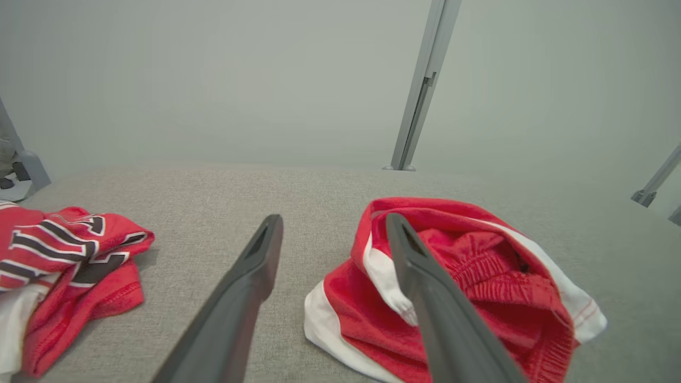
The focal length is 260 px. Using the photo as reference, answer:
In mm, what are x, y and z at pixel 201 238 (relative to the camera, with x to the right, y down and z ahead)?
(-142, 36, 262)

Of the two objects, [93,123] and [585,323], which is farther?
[93,123]

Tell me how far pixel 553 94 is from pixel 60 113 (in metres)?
1.304

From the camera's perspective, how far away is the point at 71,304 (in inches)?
7.04

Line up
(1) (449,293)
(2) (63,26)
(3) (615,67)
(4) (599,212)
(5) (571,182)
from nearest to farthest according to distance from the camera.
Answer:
(1) (449,293) → (4) (599,212) → (2) (63,26) → (3) (615,67) → (5) (571,182)

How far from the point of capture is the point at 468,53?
653 millimetres

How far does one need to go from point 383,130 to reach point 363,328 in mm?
634

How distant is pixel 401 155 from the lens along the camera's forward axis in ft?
2.595

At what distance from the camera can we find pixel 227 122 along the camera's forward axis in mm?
661

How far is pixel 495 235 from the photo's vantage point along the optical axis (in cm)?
17.6

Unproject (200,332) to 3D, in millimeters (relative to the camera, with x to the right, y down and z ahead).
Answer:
(-33, 30, 59)

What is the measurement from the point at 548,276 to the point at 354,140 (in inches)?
24.23

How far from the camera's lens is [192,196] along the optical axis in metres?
0.326

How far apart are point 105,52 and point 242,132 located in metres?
0.326

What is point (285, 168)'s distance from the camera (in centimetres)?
43.5

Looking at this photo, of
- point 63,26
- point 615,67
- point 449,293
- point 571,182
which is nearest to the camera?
point 449,293

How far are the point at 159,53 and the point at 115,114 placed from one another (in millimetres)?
193

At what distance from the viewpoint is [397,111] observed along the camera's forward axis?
707mm

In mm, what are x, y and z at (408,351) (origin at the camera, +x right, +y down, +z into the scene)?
(44, 99, 171)

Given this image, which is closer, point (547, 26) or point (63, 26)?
point (63, 26)

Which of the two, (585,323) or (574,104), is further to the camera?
(574,104)

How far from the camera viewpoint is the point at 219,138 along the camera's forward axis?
0.682m

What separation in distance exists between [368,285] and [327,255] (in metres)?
0.083
